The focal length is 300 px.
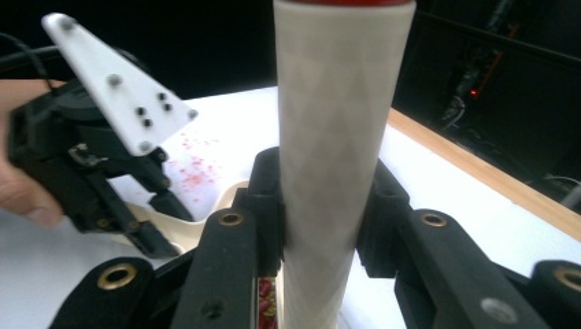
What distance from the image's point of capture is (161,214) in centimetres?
24.9

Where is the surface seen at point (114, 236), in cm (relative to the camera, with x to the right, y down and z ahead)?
(-14.9, 6.1, 25.2)

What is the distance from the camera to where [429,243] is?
2.46 inches

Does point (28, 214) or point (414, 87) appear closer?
point (28, 214)

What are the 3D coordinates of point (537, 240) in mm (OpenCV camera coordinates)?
(269, 83, 321)

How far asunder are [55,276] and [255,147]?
23.8 centimetres

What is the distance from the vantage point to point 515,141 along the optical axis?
61.55 inches

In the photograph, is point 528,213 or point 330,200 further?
point 528,213

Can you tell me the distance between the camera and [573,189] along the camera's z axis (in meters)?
1.280

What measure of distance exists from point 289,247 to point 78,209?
6.32 inches

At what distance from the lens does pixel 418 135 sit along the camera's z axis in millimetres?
515

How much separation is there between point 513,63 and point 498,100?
0.198 meters

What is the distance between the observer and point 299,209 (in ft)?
0.252

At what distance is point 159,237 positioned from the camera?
0.224 metres

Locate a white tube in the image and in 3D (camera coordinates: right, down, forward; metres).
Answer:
[339,137], at (0.010, -0.006, 0.063)

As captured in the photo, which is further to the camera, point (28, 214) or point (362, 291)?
point (362, 291)

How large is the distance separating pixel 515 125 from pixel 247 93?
1.642 metres

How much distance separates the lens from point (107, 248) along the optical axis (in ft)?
0.806
